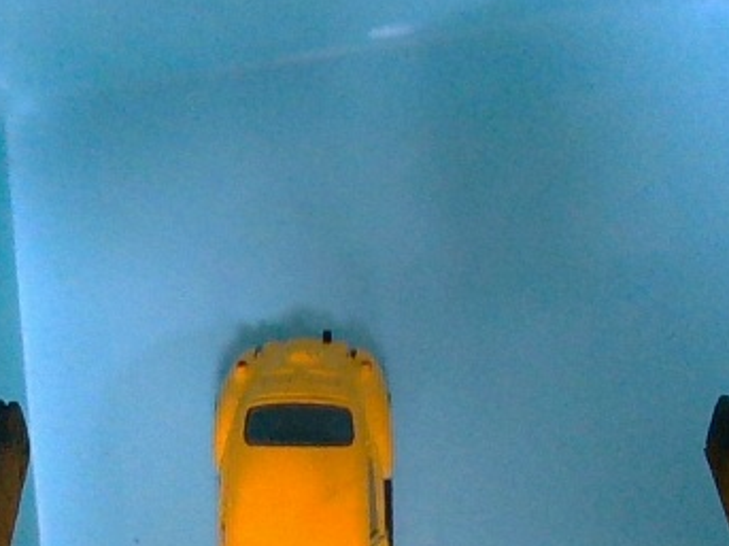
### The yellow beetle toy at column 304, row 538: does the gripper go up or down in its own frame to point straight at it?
down

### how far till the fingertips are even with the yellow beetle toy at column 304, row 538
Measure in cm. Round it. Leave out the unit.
5

